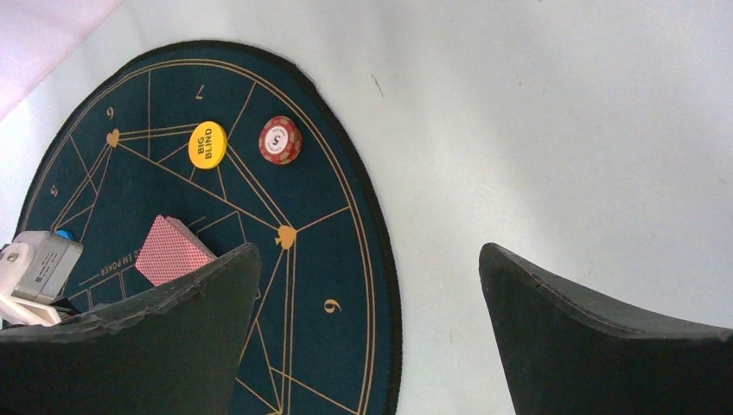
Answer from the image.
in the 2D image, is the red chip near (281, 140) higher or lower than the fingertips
higher
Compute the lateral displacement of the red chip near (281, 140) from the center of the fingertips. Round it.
left: 8cm
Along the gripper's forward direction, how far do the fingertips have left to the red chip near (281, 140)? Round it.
approximately 18cm
